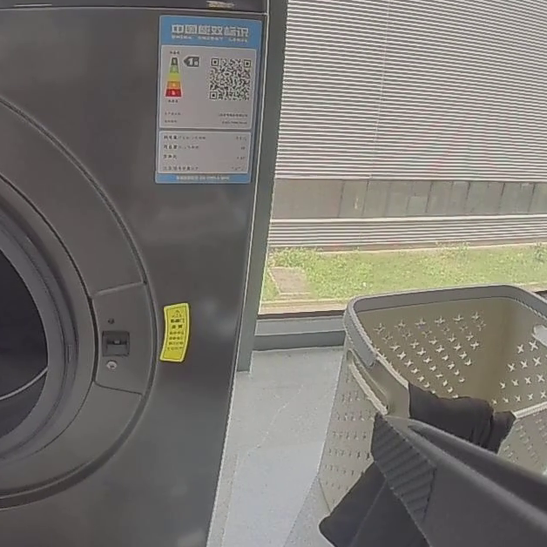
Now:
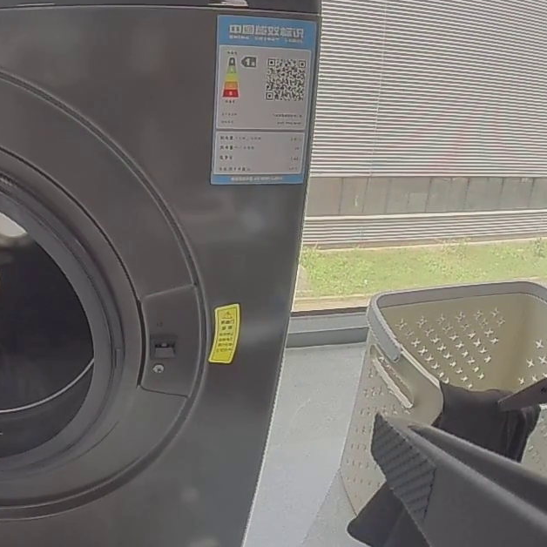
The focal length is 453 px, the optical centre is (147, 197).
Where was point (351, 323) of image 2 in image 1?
[332, 326]
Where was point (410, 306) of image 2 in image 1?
[386, 310]
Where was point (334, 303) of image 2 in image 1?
[330, 305]
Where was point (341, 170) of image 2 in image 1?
[340, 172]
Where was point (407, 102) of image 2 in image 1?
[397, 104]
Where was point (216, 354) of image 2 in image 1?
[167, 352]
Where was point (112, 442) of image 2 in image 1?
[71, 437]
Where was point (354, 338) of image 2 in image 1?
[334, 341]
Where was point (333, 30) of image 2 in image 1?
[334, 32]
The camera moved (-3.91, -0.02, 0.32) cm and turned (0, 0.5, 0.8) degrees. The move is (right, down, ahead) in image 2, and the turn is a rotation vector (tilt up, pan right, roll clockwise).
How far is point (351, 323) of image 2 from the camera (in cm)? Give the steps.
Same point in image 1: (332, 326)
Lens distortion: too large to triangulate
Depth ≈ 107.4 cm
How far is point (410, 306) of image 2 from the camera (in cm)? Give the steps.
Same point in image 1: (386, 310)
Lens distortion: too large to triangulate
Depth ≈ 64.9 cm
